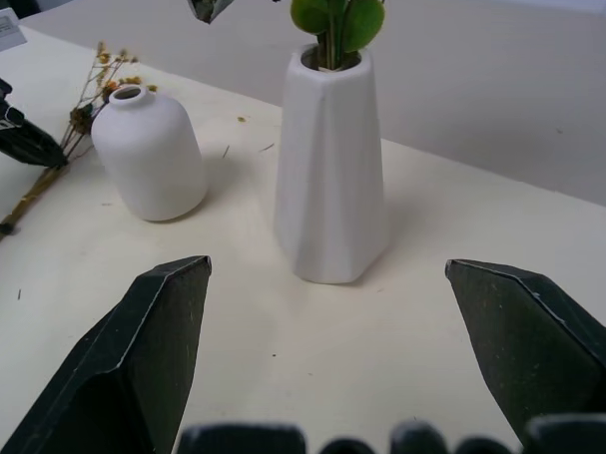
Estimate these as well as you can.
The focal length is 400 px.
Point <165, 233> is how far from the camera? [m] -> 0.312 meters
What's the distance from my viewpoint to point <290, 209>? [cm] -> 24.0 centimeters
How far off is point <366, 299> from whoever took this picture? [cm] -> 26.7 centimeters
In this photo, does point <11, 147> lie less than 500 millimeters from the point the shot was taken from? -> yes
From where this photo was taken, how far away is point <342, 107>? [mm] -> 190 millimeters
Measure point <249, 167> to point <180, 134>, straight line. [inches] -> 3.5 inches
